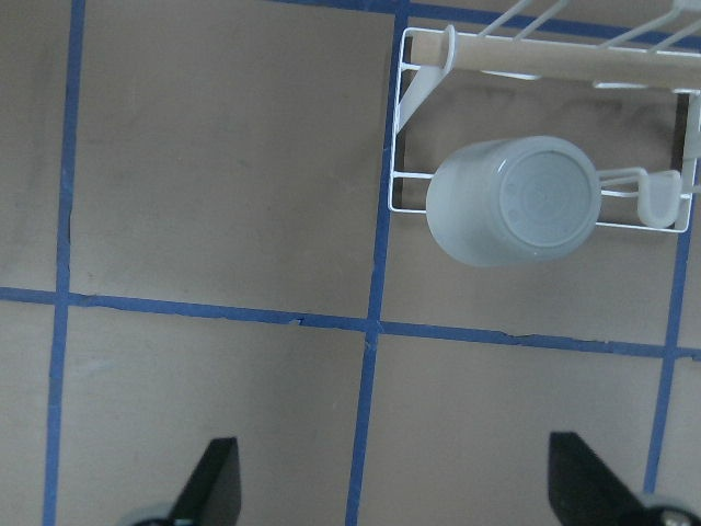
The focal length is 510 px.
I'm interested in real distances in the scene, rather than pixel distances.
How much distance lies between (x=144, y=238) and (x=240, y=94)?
13.0 cm

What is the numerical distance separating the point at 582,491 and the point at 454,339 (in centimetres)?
27.8

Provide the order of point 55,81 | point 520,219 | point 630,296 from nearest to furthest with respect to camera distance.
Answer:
point 520,219 → point 55,81 → point 630,296

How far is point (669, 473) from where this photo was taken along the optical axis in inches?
16.26

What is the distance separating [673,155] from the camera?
39.4 centimetres

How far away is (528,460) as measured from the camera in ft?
1.343

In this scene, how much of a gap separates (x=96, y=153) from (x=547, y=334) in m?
0.372

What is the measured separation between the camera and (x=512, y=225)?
0.766 feet

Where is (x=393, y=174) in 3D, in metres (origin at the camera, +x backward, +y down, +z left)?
(-0.381, -0.066, -0.031)

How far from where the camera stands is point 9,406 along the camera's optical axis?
15.50 inches

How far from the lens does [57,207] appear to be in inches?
15.07

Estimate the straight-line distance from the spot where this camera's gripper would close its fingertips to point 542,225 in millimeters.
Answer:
130

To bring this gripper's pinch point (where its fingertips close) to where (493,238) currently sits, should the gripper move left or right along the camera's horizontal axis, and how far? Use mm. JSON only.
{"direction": "right", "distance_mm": 55}

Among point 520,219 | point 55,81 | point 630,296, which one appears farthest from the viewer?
point 630,296

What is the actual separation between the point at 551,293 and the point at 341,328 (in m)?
0.167

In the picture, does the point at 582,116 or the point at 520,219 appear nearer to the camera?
the point at 520,219

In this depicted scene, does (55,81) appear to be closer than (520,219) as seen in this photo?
No

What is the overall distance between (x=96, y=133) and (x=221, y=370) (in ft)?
0.663

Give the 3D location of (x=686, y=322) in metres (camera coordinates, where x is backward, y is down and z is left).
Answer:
(-0.404, 0.047, -0.265)

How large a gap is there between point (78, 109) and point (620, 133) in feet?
1.345

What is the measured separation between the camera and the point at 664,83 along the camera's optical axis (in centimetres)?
21.8

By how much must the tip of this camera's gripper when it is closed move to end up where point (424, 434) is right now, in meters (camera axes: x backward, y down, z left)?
(-0.245, 0.079, -0.045)

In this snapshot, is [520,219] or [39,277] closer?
[520,219]

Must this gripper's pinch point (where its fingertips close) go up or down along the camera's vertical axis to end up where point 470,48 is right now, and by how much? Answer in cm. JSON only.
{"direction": "up", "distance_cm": 14.7}

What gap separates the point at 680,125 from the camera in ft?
1.285

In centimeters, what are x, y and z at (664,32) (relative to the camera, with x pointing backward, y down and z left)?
(-38.6, -17.6, -23.8)

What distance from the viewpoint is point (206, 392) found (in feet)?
1.305
